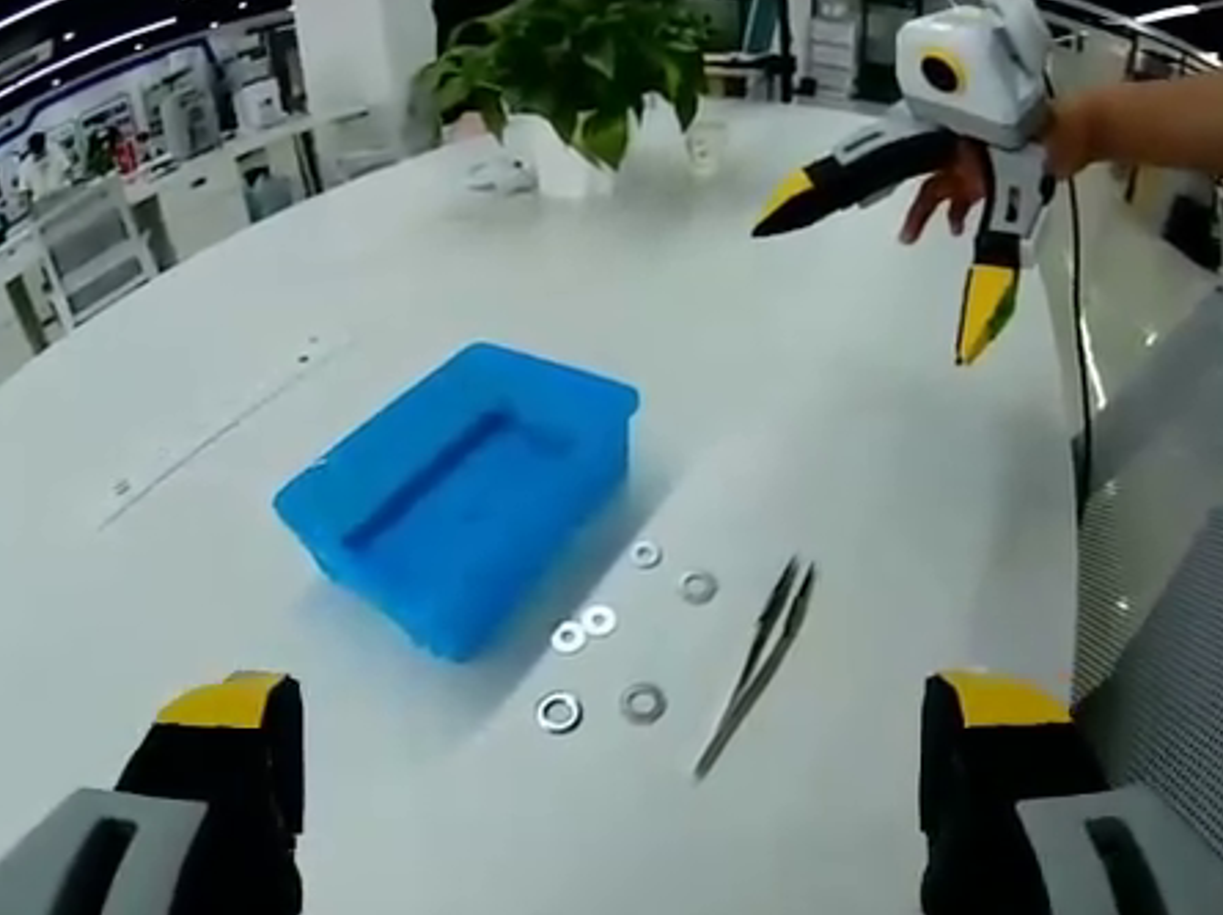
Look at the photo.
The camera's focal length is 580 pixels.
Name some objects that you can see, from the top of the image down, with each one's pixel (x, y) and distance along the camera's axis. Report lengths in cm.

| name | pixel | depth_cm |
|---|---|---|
| blue plastic bin | [452, 501] | 31.9 |
| metal tweezers | [790, 594] | 26.1 |
| metal washer | [641, 704] | 22.3 |
| metal washer | [559, 713] | 22.1 |

